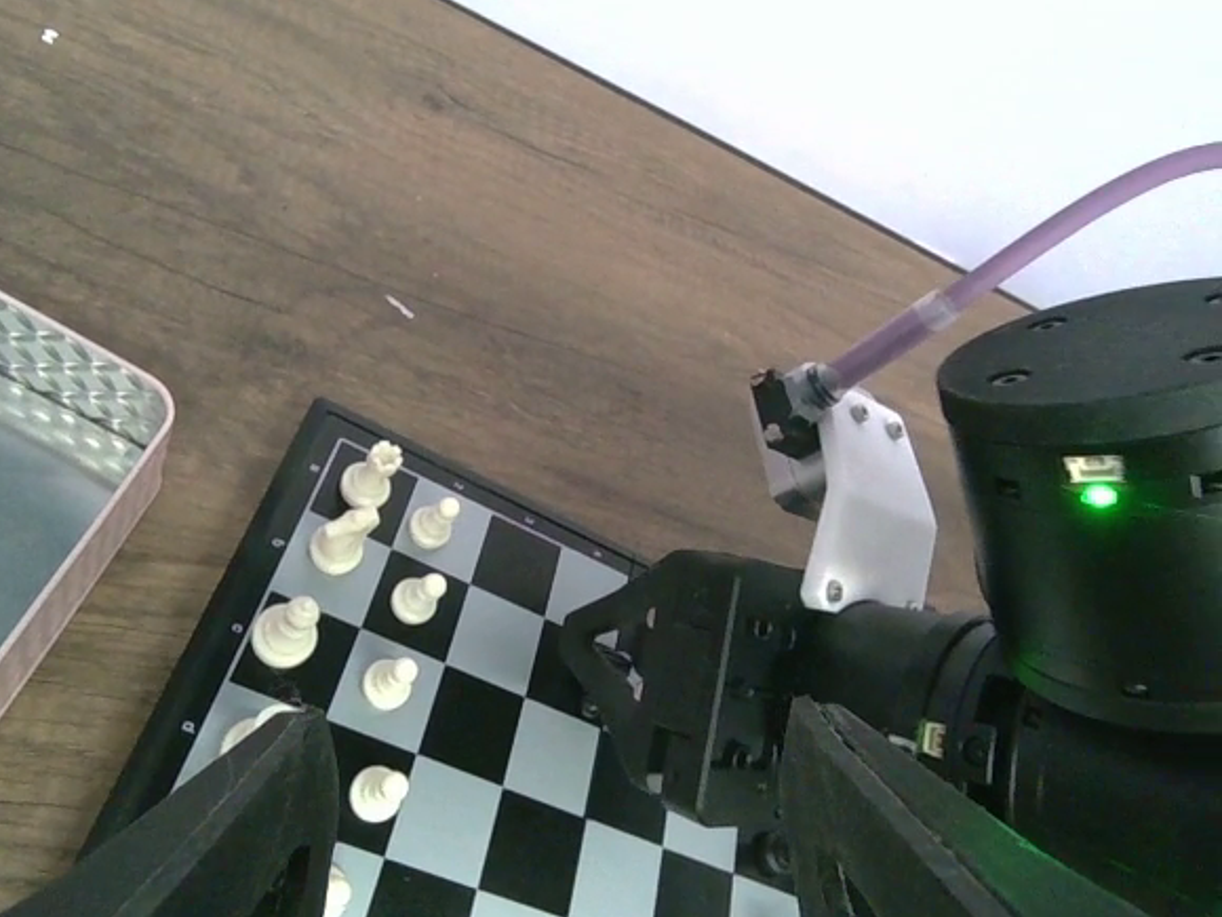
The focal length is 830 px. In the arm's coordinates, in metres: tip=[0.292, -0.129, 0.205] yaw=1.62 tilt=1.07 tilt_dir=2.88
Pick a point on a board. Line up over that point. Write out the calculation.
Board: pixel (521, 848)
Where the gripper would land: (248, 883)
Gap right in the image ≈ 0.081 m
Gap up in the image ≈ 0.012 m
Image right, in the arm's axes = (cos(yaw), sin(yaw)) = (cos(1.62), sin(1.62)) = (-0.049, 0.999)
Image up, in the arm's axes = (-sin(yaw), cos(yaw)) = (-0.999, -0.049)
Move = gap right × image right + gap up × image up = 0.081 × (-0.049, 0.999) + 0.012 × (-0.999, -0.049) = (-0.016, 0.080) m
Target = tip + move = (0.292, -0.129) + (-0.016, 0.080) = (0.276, -0.049) m
Distance to move = √((-0.016)² + 0.080²) = 0.082 m
Lined up already (within 0.02 m)? 0.082 ≥ 0.02, so no
